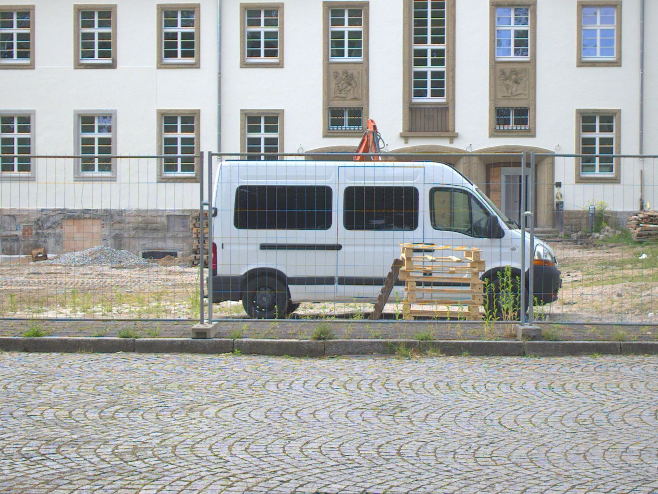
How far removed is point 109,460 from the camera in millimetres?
8281

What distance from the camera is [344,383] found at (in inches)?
460

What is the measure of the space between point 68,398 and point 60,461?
2.62 metres

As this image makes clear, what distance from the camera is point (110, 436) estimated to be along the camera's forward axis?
30.1ft

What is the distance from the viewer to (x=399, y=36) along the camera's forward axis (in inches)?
1933

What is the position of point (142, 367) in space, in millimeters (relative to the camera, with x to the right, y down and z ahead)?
(-1761, 1124, 13336)

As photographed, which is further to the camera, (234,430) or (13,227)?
(13,227)

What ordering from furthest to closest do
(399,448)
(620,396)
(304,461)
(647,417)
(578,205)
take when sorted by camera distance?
(578,205), (620,396), (647,417), (399,448), (304,461)

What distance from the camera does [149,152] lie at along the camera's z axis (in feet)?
164

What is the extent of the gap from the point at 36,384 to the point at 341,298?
9.60 m

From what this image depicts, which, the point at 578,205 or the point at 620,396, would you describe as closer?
the point at 620,396

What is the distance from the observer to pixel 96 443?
8.78m

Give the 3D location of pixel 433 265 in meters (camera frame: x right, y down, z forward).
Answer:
(1.54, 0.28, 20.73)

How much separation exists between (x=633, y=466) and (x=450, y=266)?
12640 millimetres

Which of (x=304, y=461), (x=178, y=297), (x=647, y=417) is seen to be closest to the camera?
(x=304, y=461)

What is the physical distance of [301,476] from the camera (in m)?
7.85

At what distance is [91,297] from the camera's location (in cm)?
2740

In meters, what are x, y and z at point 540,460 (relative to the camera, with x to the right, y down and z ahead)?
(1.27, 1.27, 8.45)

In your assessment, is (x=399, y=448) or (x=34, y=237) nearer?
(x=399, y=448)

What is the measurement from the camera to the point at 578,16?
1909 inches

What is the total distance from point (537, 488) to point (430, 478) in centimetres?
62

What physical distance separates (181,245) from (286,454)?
1657 inches

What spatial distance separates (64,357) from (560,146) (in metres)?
36.3
